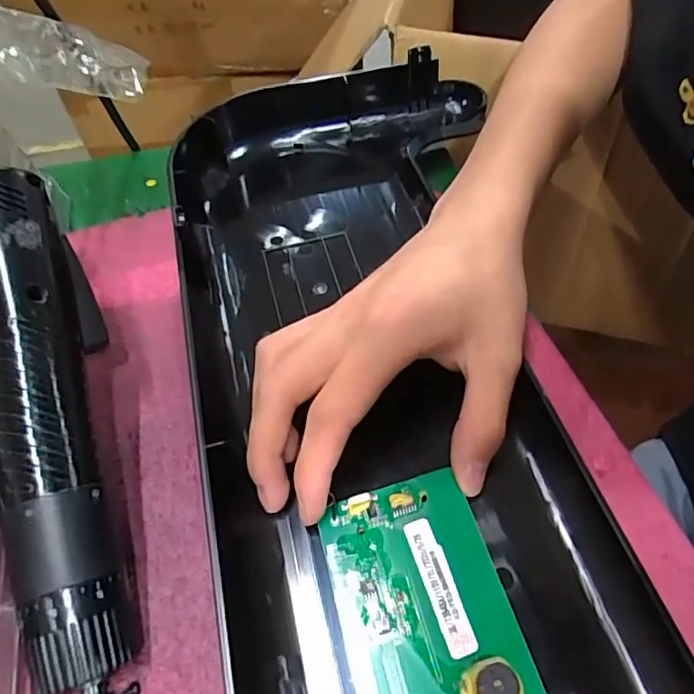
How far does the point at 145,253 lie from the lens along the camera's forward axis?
0.342 m

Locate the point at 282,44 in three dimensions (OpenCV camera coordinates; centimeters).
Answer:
(-10.4, -49.8, 91.3)

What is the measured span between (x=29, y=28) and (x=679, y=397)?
68.2cm

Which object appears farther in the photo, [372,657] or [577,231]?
[577,231]

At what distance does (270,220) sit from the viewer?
13.56 inches

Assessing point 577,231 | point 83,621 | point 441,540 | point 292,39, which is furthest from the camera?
point 292,39

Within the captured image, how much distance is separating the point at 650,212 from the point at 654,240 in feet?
0.087

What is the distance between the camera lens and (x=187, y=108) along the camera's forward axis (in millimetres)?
951

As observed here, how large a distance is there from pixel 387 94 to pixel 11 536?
330mm

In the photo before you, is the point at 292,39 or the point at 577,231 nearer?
the point at 577,231

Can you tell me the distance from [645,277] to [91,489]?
1.503 ft

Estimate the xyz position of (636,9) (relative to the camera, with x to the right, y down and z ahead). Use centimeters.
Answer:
(16.4, -19.1, 29.8)

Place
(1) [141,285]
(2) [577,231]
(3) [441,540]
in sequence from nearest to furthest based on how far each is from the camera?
(3) [441,540] < (1) [141,285] < (2) [577,231]

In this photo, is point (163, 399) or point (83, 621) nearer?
point (83, 621)

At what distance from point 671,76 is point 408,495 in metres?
0.267

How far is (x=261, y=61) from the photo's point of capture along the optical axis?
93.6 centimetres

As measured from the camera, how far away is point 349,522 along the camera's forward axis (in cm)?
22.7

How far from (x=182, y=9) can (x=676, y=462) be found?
35.85 inches

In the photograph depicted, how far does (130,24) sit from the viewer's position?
0.896 meters

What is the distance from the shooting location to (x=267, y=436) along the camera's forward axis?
0.227 m

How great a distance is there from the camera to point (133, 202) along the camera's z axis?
0.386 metres

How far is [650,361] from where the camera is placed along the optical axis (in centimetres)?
59.9

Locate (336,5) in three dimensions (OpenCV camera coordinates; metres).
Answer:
(-0.015, -0.541, 0.872)
